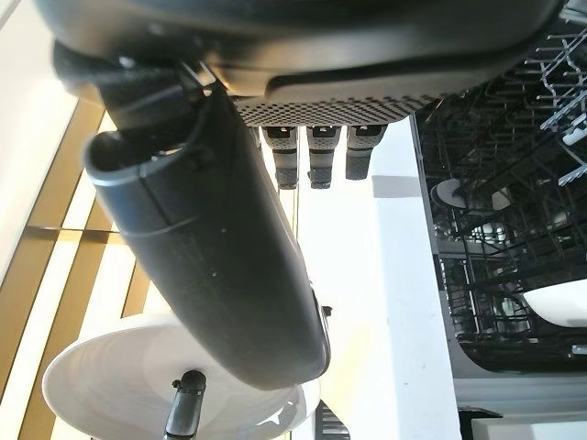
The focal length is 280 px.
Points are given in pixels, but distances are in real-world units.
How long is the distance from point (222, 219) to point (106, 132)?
26mm

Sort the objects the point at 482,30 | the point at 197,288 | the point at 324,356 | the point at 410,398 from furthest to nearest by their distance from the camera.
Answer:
the point at 410,398
the point at 324,356
the point at 197,288
the point at 482,30

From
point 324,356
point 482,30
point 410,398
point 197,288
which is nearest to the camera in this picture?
point 482,30

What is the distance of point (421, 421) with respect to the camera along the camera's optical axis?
159 mm

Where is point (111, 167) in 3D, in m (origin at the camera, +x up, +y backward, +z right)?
(0.011, -0.051, -0.033)

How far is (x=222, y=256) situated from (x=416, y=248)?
0.175 m

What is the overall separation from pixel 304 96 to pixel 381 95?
17mm

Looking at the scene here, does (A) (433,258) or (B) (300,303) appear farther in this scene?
(A) (433,258)

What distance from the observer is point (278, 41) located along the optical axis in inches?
1.70

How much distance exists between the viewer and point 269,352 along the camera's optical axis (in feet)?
0.309

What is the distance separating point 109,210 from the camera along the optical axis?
0.055m

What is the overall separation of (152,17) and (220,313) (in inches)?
2.57

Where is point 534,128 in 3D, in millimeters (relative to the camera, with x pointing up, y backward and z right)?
(143, -402, 349)

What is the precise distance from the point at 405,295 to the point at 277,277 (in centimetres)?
13.9

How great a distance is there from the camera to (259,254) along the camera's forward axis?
72 millimetres

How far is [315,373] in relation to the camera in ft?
0.369

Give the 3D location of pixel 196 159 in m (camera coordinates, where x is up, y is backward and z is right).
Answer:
(0.013, -0.052, -0.018)

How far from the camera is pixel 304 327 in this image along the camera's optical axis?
0.315ft

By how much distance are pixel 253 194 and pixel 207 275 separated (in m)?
0.022

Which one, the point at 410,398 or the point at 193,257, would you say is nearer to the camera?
the point at 193,257

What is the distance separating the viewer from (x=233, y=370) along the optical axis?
0.098 m

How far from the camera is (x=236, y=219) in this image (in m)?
0.062

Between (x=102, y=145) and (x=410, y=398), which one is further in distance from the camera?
(x=410, y=398)
